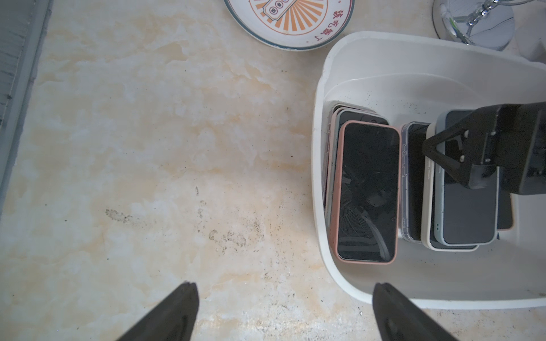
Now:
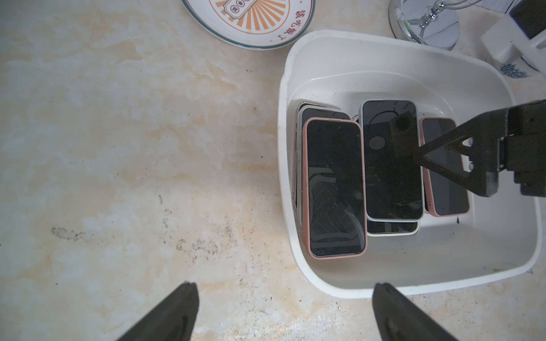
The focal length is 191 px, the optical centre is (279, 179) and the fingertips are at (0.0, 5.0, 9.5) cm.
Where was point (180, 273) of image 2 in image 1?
[210, 261]
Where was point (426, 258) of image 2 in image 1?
[460, 273]
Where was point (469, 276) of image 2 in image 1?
[508, 297]
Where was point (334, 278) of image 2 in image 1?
[360, 283]
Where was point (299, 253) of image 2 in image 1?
[327, 252]
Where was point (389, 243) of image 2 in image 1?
[418, 253]
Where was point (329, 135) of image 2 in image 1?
[366, 139]
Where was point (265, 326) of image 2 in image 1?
[286, 320]
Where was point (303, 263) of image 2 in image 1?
[330, 264]
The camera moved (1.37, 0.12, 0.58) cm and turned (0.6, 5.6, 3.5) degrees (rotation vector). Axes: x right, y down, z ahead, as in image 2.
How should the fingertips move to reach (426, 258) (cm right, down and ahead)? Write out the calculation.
Same point in image 1: (460, 273)
Lens distortion: small
Corrected for the turn = (460, 273) rotated by (-0.6, -5.6, -3.5) degrees = (433, 258)
Parallax in x = 433 - 426 = 7 px, too small to triangulate
Depth ~ 26.2 cm
Right of the camera ~ 20.2 cm
Down from the camera ~ 10.1 cm
From the fingertips = (right, down, depth) - fingertips = (20.2, 10.1, 26.2) - (0.0, 5.0, 9.5) = (20.2, 5.1, 16.7) cm
Would closing now pinch that exact spot? no
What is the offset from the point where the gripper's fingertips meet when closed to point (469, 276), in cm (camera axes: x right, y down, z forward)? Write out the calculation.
Same point in image 1: (508, 297)
Lens distortion: small
Corrected for the turn = (508, 297) rotated by (-0.6, -5.6, -3.5) degrees = (474, 275)
Parallax in x = 474 - 469 = 5 px, too small to triangulate
Depth ~ 22.0 cm
Right of the camera ~ 21.9 cm
Down from the camera ~ 10.4 cm
From the fingertips = (right, down, depth) - fingertips = (21.9, 10.4, 22.0) - (0.0, 5.0, 9.5) = (21.9, 5.4, 12.5) cm
Would closing now pinch that exact spot? no
